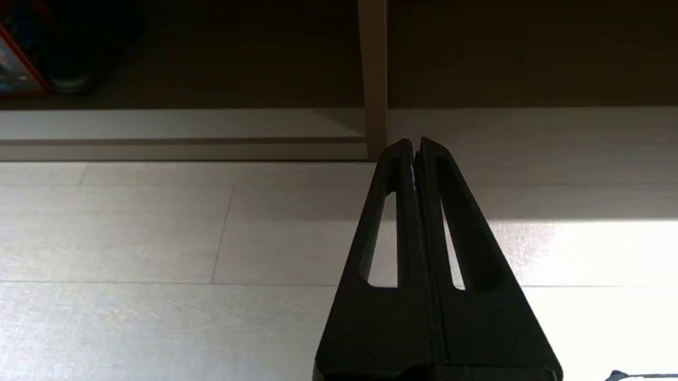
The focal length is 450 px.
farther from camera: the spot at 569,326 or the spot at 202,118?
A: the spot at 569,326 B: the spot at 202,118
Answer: B: the spot at 202,118
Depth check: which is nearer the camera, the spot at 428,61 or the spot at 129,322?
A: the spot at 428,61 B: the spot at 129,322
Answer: B: the spot at 129,322
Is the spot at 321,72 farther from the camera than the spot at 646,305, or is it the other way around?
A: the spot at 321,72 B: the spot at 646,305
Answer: A: the spot at 321,72
